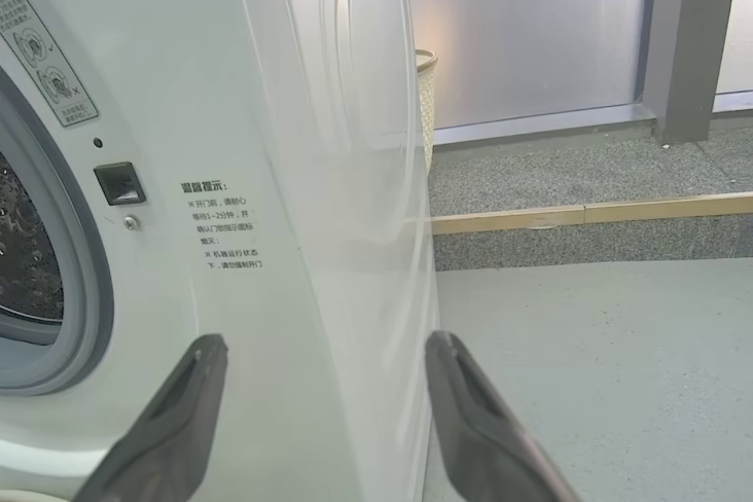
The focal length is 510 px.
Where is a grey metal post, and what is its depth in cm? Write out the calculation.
Location: (669, 77)
Edge pixels: (649, 19), (726, 26)
Apparent size = sqrt((726 - 649)**2 + (26 - 19)**2) = 77 px
Real size ~ 12.8 cm
Depth = focal length * real size / apparent size = 510 * 12.8 / 77 = 84.8 cm
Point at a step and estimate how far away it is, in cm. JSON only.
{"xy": [751, 156], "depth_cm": 86.1}
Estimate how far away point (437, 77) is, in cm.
109.3
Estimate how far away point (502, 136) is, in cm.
106.5
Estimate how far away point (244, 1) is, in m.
0.183
